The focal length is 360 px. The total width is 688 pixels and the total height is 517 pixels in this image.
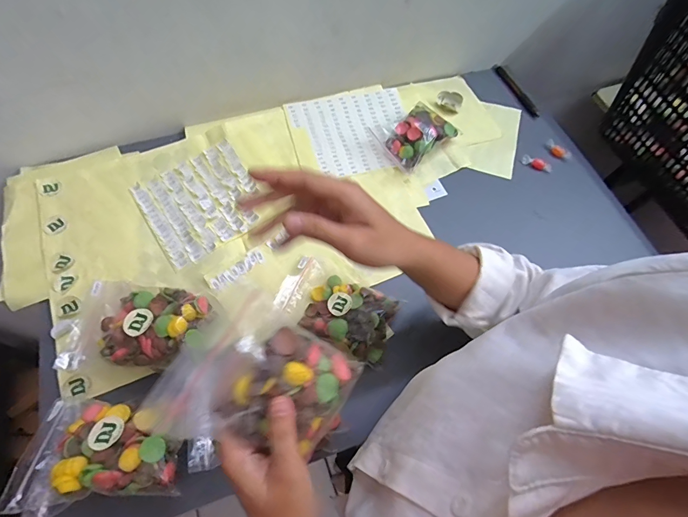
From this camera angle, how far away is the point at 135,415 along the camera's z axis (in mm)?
343

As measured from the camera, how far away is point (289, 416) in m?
0.239

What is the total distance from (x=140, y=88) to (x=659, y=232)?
1094mm

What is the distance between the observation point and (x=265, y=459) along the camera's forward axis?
242 mm

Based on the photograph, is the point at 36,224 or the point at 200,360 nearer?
the point at 200,360

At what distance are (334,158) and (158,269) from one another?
294mm

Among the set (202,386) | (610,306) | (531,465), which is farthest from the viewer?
(202,386)

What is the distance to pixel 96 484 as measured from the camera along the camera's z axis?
0.307 m

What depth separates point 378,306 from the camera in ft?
1.402

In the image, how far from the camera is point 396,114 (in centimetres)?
60.6

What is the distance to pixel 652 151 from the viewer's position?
677 mm

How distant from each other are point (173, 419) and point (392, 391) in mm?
221

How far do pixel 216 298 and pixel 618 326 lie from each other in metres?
0.392

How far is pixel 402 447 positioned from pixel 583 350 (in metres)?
0.146

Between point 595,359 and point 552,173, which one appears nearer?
point 595,359

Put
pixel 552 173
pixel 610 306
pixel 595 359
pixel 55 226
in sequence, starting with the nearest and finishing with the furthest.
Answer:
1. pixel 595 359
2. pixel 610 306
3. pixel 55 226
4. pixel 552 173

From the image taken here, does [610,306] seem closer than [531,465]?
No

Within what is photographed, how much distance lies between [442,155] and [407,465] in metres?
0.454

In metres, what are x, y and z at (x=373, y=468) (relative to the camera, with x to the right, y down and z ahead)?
(0.024, 0.172, 0.299)

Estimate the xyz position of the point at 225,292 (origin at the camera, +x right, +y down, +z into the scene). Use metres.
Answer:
(-0.146, 0.042, 0.451)

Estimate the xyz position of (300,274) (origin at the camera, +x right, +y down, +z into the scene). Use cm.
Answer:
(-5.5, 2.0, 46.3)

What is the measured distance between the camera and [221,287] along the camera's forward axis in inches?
17.93

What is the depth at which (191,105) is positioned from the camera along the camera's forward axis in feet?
1.773
